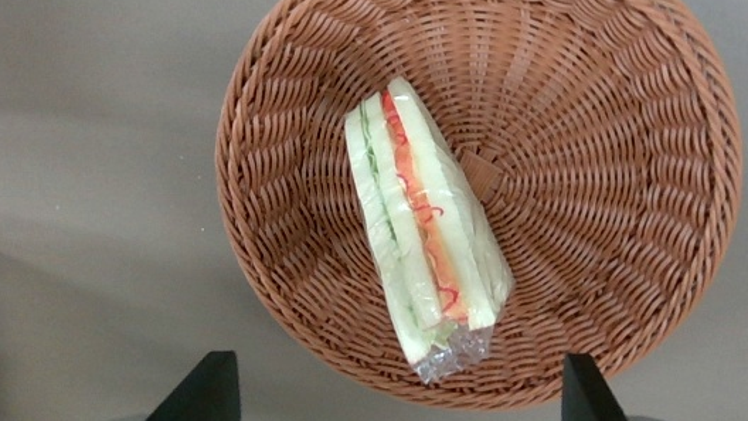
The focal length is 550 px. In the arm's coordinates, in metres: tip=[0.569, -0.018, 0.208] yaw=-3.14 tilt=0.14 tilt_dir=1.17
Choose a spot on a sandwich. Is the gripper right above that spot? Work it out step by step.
Sandwich: pixel (424, 220)
Going straight down, the gripper lands at: (432, 224)
Error right in the picture ≈ -0.005 m
Error up in the picture ≈ 0.001 m
Picture right, in the arm's axes = (cos(yaw), sin(yaw)) = (cos(-3.14), sin(-3.14)) = (-1.000, -0.002)
Picture up, in the arm's axes = (-sin(yaw), cos(yaw)) = (0.002, -1.000)
Move = error right × picture right + error up × picture up = -0.005 × (-1.000, -0.002) + 0.001 × (0.002, -1.000) = (0.005, -0.001) m
Target = tip + move = (0.569, -0.018) + (0.005, -0.001) = (0.574, -0.019) m
Length of the move = √(0.005² + (-0.001)²) = 0.005 m
Lined up (within 0.02 m)? 0.005 < 0.02, so yes
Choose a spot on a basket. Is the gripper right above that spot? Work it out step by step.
Basket: pixel (614, 121)
Going straight down, the gripper lands at: (432, 224)
Error right in the picture ≈ 0.104 m
Error up in the picture ≈ 0.037 m
Picture right, in the arm's axes = (cos(yaw), sin(yaw)) = (cos(-3.14), sin(-3.14)) = (-1.000, -0.002)
Picture up, in the arm's axes = (-sin(yaw), cos(yaw)) = (0.002, -1.000)
Move = error right × picture right + error up × picture up = 0.104 × (-1.000, -0.002) + 0.037 × (0.002, -1.000) = (-0.104, -0.037) m
Target = tip + move = (0.569, -0.018) + (-0.104, -0.037) = (0.465, -0.055) m
Length of the move = √((-0.104)² + (-0.037)²) = 0.110 m
Lined up (within 0.02 m)? 0.110 ≥ 0.02, so no
